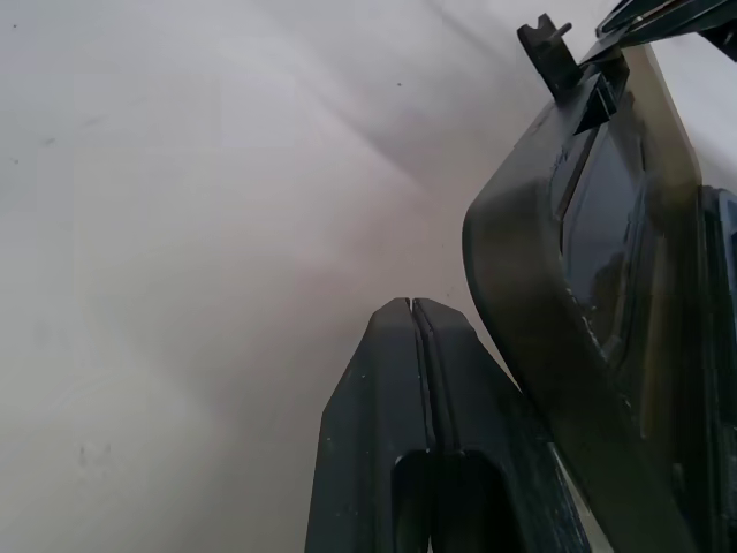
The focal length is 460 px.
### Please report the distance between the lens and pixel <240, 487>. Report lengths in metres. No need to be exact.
About 0.08 metres from the camera.

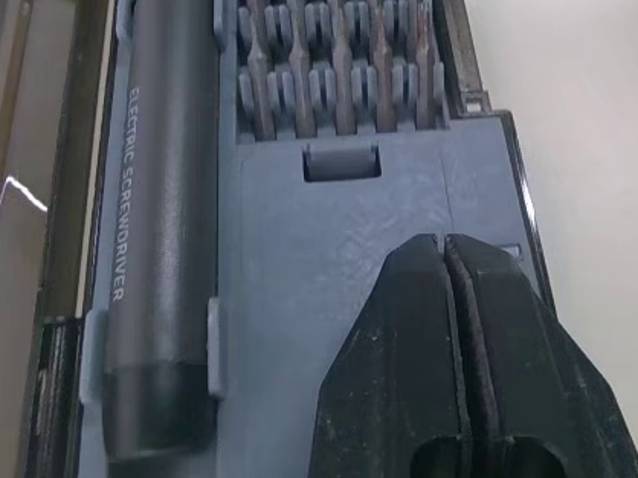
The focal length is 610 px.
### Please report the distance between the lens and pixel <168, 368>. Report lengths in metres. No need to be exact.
About 0.10 metres from the camera.

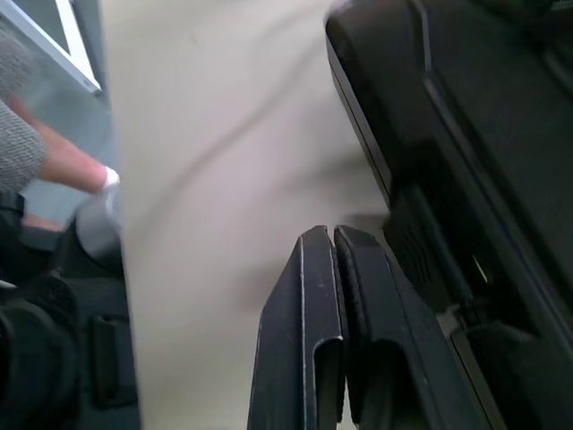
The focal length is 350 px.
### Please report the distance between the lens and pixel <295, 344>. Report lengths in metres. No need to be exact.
About 0.06 metres from the camera.

